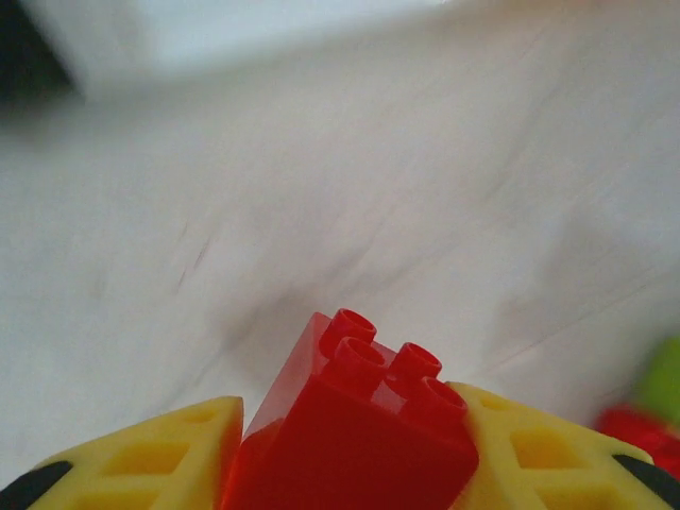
Operator: What is the depth value of point column 543, row 235?
Robot: 154 millimetres
Operator: What is the depth value of the red brick at column 359, row 446?
Robot: 67 millimetres
Operator: What is the depth value of point column 509, row 424?
Robot: 72 millimetres
Operator: What is the depth value of point column 130, row 385?
Robot: 141 millimetres
Operator: What is the depth value of point column 137, row 156?
Robot: 135 millimetres
Operator: What is the depth value of point column 616, row 71?
Robot: 152 millimetres
